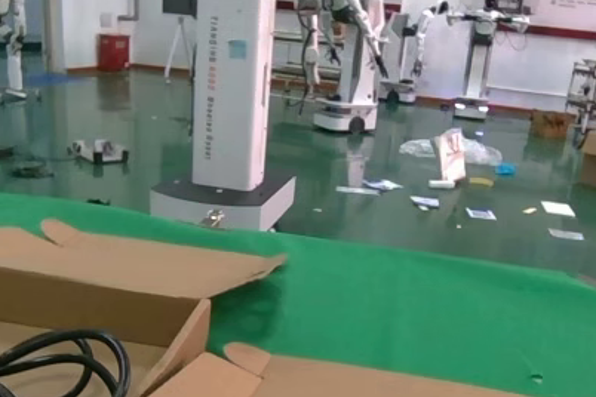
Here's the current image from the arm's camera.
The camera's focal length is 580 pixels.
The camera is 28.2cm above the table.
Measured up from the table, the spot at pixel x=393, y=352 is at 0.0cm.
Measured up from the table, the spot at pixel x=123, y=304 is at 3.5cm.
